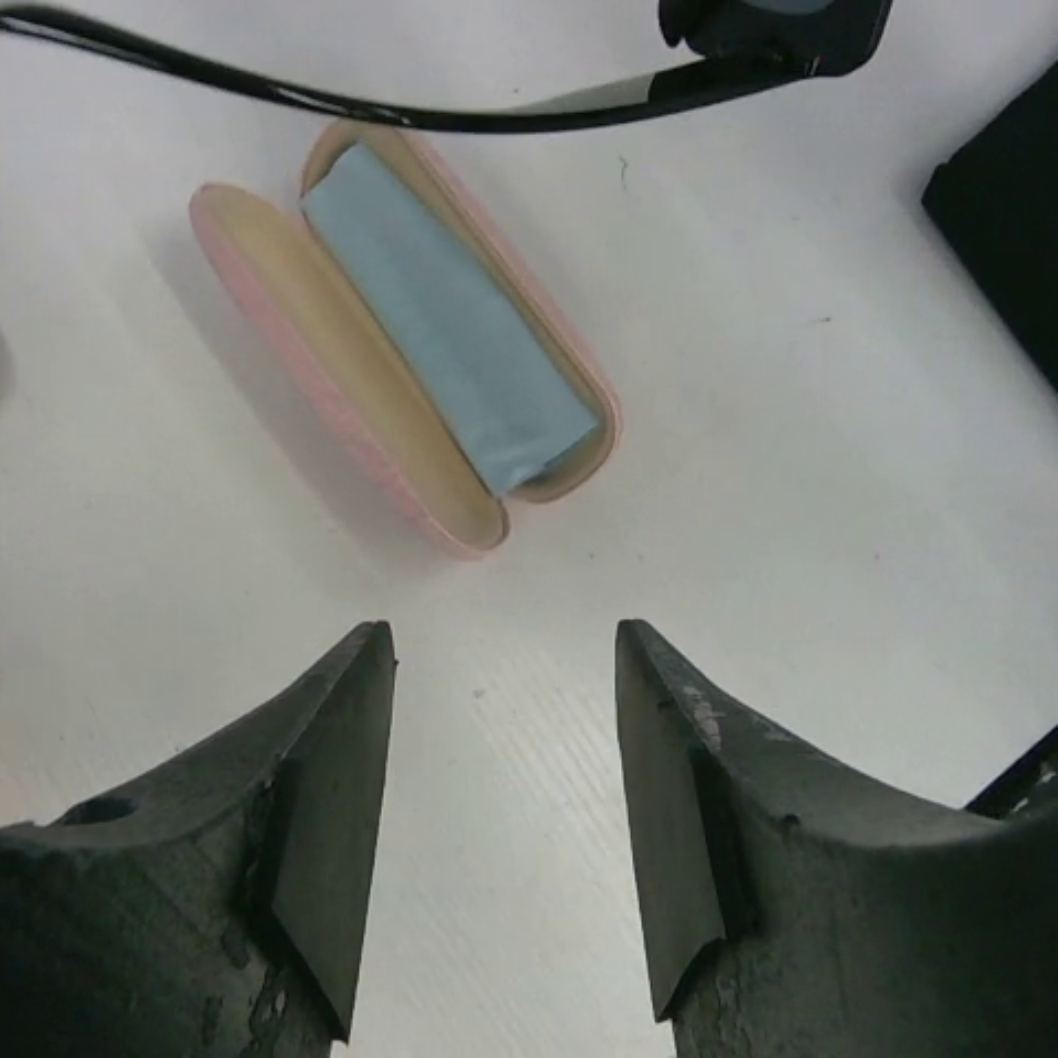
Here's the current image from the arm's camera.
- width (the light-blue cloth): 45 mm
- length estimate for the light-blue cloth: 137 mm
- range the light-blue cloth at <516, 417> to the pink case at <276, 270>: 99 mm
